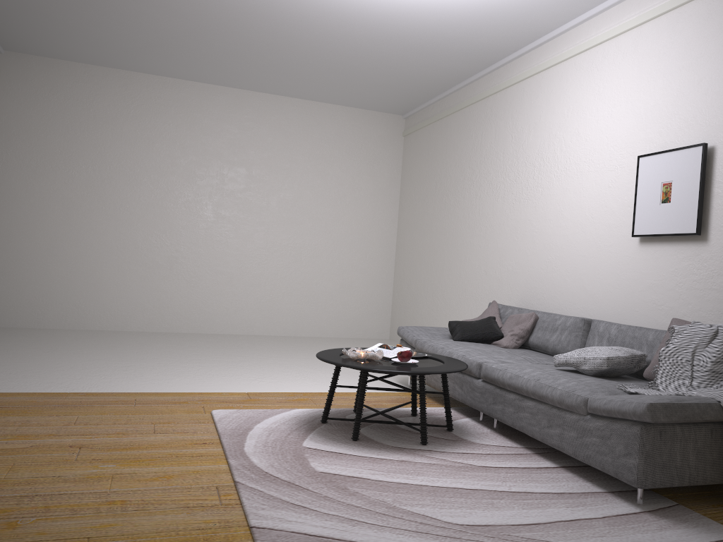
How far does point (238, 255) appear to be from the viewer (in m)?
8.23

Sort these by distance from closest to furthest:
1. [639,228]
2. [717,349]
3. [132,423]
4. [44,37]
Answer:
[717,349] < [132,423] < [639,228] < [44,37]

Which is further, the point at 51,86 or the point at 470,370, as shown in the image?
the point at 51,86

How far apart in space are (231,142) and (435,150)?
2.66 metres

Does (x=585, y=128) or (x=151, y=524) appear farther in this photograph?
(x=585, y=128)

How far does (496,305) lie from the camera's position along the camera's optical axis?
5478 millimetres

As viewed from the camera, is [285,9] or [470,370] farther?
[285,9]

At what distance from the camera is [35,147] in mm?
7386

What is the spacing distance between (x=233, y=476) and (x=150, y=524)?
1.87ft

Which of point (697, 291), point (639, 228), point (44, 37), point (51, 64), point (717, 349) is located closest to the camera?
point (717, 349)

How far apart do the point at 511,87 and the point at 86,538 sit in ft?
17.9

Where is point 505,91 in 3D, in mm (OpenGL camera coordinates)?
(1210, 1830, -6346)

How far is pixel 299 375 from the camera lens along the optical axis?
5.57 meters

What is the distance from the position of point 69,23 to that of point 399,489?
19.1ft

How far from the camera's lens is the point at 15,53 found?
7.29 meters

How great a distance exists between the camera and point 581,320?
444 centimetres

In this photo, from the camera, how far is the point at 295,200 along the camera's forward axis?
846cm

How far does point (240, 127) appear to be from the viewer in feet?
26.9

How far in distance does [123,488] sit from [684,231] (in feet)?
11.4

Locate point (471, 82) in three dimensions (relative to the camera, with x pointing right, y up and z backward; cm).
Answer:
(96, 213, -706)

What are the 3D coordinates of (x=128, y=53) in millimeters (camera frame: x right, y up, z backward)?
(-2914, 2456, -7052)

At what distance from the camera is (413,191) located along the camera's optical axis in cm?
850

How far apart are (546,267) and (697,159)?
5.86 ft
